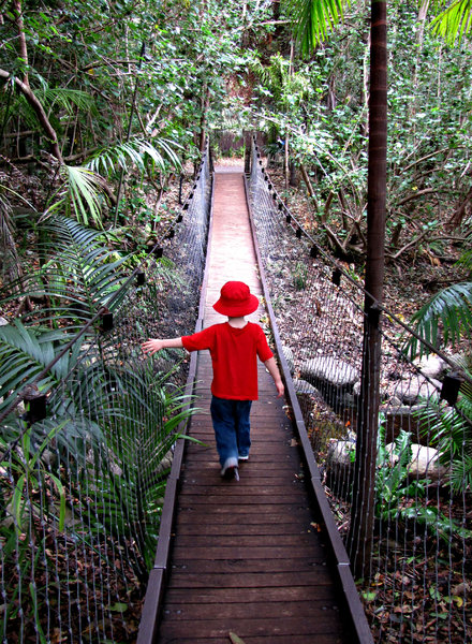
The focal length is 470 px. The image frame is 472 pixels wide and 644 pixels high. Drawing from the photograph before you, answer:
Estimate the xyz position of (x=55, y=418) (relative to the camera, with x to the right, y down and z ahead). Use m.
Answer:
(-0.63, 0.33, 1.64)

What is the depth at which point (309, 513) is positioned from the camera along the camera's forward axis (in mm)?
2070

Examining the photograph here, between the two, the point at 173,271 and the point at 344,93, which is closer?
the point at 173,271

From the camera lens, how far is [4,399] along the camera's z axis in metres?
1.63

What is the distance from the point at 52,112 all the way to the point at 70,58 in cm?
81

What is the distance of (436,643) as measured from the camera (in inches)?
76.8

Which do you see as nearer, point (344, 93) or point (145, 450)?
point (145, 450)

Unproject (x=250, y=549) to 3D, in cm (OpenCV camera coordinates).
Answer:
(6, 90, 188)

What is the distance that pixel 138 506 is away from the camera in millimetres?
1870

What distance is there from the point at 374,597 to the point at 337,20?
2659 mm

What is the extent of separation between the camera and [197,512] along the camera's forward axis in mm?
2057

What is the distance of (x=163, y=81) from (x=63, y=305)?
223cm

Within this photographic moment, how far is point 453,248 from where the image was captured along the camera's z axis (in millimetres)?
7934

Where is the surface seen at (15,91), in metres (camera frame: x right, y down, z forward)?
(-1.38, -1.44, 2.95)

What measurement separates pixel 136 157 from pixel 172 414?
157 centimetres

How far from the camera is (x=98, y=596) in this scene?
202cm

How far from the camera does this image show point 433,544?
2463 mm

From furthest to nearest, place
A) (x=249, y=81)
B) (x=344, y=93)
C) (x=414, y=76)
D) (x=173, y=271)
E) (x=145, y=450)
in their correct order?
(x=249, y=81)
(x=344, y=93)
(x=414, y=76)
(x=173, y=271)
(x=145, y=450)

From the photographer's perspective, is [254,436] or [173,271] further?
[173,271]

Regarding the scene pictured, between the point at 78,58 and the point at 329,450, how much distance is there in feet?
12.0

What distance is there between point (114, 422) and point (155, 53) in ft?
13.2

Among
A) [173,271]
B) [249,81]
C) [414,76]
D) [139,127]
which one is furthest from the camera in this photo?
[249,81]

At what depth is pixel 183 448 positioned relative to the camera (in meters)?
2.47
